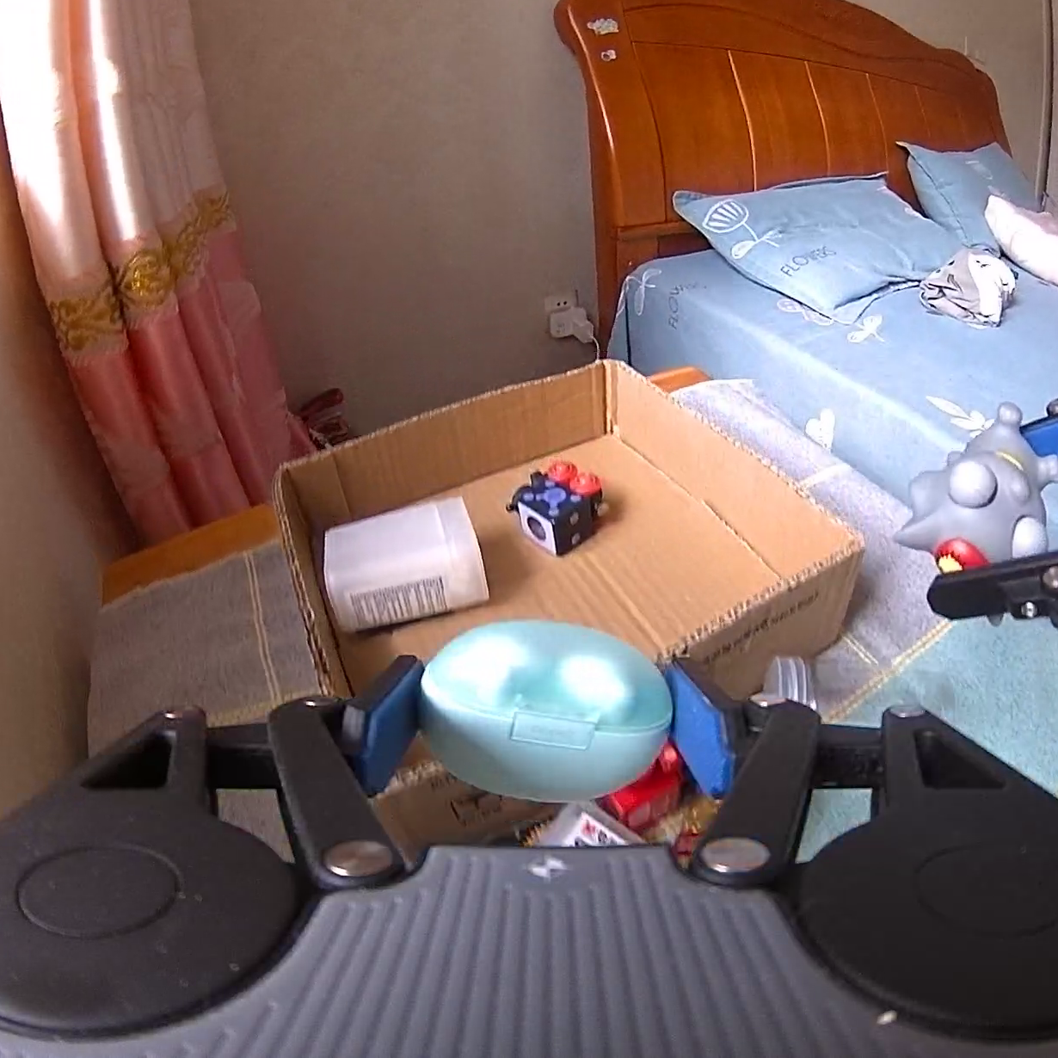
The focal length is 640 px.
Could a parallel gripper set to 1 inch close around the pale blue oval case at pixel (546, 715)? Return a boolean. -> False
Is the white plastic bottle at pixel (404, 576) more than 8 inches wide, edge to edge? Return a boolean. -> False
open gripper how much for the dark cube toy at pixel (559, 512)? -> 2.2 inches.
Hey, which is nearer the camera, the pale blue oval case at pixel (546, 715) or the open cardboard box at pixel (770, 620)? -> The pale blue oval case.
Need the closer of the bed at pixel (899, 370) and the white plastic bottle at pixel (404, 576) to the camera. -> The white plastic bottle.
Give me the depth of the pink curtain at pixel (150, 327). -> 17.9 inches.
